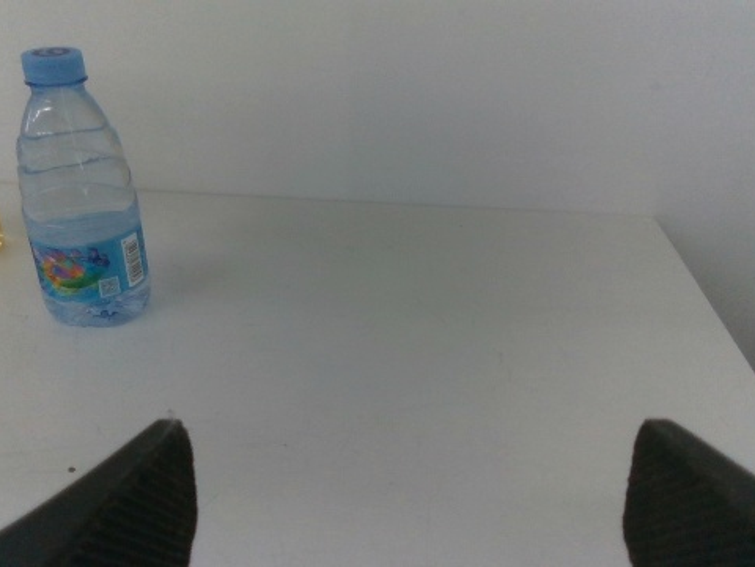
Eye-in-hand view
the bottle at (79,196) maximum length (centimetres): 16.2
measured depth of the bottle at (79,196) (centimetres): 40.6
